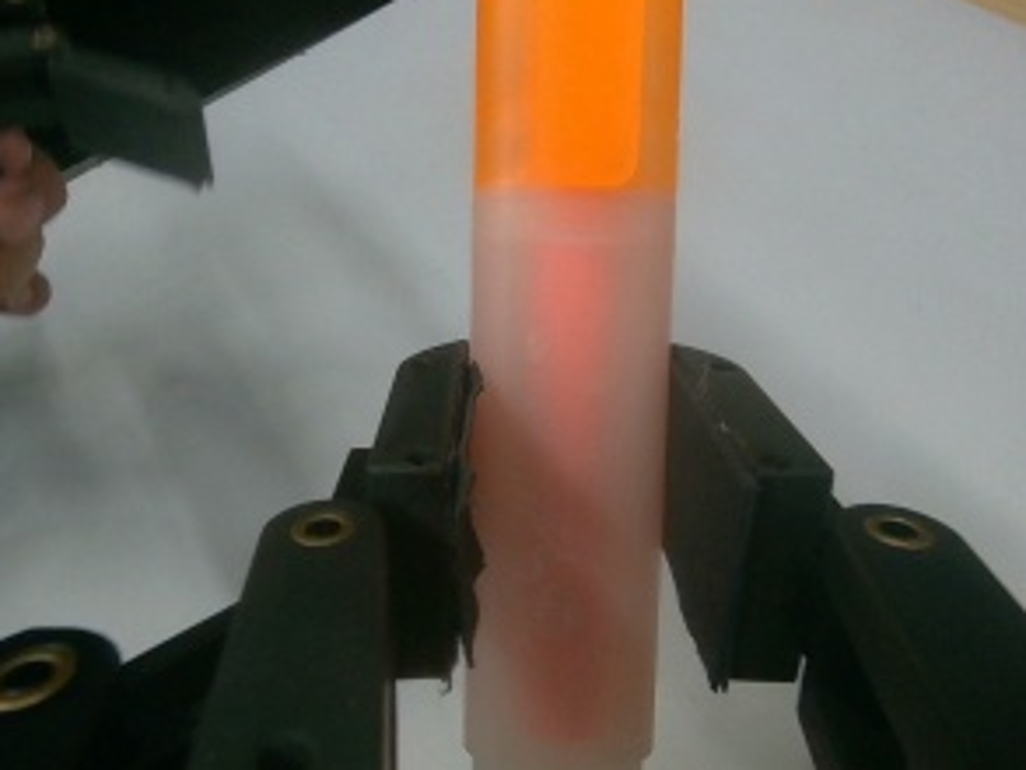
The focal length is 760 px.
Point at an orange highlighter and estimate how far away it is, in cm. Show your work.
Location: (579, 8)
Edges: (480, 368), (666, 373)
Apparent size = sqrt((666 - 480)^2 + (373 - 368)^2) = 186 px
Real size: about 2.0 cm
Depth = focal length * real size / apparent size = 760 * 2.0 / 186 = 8.2 cm
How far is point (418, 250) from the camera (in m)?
0.330
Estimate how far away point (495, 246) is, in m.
0.080
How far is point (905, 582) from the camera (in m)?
0.062
